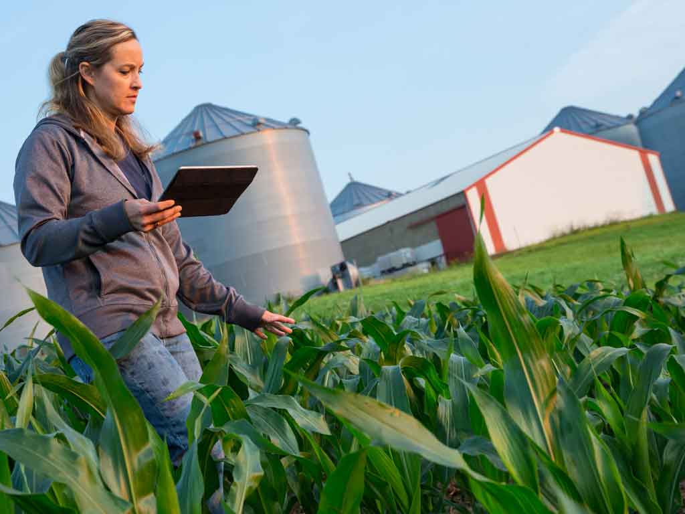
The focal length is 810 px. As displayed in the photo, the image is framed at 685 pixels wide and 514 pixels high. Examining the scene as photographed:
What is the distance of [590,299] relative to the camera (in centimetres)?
299

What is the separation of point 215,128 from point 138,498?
20.0m

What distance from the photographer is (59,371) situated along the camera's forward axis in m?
2.72

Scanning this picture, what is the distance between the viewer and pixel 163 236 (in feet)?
7.64

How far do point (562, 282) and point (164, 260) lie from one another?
7348mm

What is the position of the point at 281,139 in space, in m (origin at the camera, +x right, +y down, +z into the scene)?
(-1.51, -2.93, 20.17)

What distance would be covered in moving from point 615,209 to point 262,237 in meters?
14.6

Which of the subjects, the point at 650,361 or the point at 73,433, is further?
the point at 650,361

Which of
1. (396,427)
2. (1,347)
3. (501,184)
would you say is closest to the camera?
(396,427)

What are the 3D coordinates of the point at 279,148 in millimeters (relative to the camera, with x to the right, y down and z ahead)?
(-1561, -2663, 19946)

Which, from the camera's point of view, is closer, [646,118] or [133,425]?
[133,425]

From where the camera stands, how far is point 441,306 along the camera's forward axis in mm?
3474

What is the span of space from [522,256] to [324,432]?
60.3ft

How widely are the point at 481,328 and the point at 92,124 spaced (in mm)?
1561

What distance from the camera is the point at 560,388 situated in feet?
4.33

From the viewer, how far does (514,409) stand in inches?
51.8

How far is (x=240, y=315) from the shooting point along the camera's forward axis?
247cm

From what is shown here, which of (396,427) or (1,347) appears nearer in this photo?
(396,427)

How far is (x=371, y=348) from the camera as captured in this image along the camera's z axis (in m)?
2.46

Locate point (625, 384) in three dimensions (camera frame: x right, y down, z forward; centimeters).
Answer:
(72, 33, 210)

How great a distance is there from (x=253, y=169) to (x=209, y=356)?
72 centimetres

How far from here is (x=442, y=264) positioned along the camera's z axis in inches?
988

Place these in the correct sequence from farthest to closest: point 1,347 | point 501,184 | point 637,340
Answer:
point 501,184
point 1,347
point 637,340
